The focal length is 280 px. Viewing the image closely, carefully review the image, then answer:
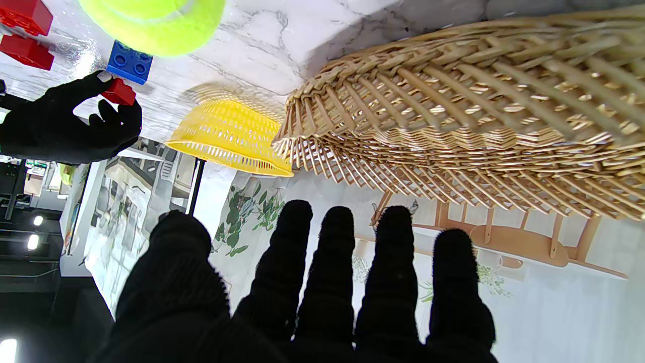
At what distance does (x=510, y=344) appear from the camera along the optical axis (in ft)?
1.76

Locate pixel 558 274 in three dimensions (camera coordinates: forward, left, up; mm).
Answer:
(541, -481, -162)

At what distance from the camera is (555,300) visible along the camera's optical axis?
1.745 feet

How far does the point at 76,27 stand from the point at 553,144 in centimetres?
44.6

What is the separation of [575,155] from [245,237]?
3.148 ft

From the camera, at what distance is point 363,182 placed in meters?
0.36

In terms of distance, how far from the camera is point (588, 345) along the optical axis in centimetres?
49.6

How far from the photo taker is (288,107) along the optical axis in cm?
23.5

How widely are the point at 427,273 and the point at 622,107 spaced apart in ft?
1.97

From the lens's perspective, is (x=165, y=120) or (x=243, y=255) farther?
(x=243, y=255)

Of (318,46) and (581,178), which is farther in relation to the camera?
(581,178)

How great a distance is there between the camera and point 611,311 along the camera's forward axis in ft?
1.64

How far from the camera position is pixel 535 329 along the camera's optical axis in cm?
52.9

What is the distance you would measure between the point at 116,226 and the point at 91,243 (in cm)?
70.0

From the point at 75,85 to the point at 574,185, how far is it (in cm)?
51.0

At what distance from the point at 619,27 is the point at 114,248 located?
2695 millimetres

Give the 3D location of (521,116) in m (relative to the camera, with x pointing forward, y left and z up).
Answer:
(0.110, -0.083, 0.031)

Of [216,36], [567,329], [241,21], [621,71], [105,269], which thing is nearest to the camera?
[621,71]

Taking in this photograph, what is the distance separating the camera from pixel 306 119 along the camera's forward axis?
0.624 ft

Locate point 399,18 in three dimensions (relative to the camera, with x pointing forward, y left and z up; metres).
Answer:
(0.159, -0.048, 0.101)

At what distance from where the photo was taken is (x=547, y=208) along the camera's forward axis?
0.838ft

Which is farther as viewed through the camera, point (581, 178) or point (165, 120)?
point (165, 120)

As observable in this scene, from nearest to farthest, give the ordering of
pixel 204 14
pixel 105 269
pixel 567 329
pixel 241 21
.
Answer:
pixel 204 14 < pixel 241 21 < pixel 567 329 < pixel 105 269
